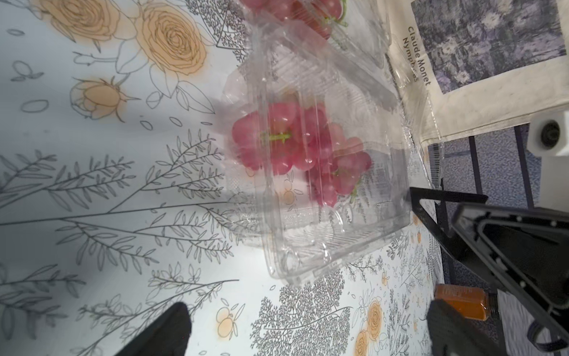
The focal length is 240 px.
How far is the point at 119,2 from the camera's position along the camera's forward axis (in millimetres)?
133

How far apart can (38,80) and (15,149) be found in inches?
1.10

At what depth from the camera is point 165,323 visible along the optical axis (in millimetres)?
83

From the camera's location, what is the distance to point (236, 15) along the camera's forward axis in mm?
189

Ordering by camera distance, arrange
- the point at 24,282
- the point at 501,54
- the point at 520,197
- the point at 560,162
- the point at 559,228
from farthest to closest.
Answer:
the point at 520,197 → the point at 501,54 → the point at 560,162 → the point at 559,228 → the point at 24,282

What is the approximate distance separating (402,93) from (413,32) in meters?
0.102

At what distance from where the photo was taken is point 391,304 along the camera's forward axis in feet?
1.089

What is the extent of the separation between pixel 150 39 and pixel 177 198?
0.275 ft

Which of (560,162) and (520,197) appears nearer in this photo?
(560,162)

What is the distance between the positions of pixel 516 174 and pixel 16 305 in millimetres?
772

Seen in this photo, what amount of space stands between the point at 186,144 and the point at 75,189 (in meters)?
0.054

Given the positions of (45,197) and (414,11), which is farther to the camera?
(414,11)

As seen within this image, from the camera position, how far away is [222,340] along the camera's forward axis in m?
0.152

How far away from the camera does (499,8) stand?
0.312 meters

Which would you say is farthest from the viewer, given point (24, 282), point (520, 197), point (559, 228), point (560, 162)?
point (520, 197)

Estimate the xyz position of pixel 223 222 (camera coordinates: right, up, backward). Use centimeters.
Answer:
(-3.8, -2.6, -16.1)

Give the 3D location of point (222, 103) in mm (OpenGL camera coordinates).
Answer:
(-41, 48, -171)

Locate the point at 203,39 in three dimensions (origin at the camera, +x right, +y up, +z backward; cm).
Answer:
(-5.3, 8.6, -16.6)

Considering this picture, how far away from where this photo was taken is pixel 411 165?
0.475 metres

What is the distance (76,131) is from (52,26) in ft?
0.142

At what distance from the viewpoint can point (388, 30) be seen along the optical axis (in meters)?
0.416

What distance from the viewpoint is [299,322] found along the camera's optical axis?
20.1 centimetres

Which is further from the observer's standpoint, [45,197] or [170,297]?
[170,297]
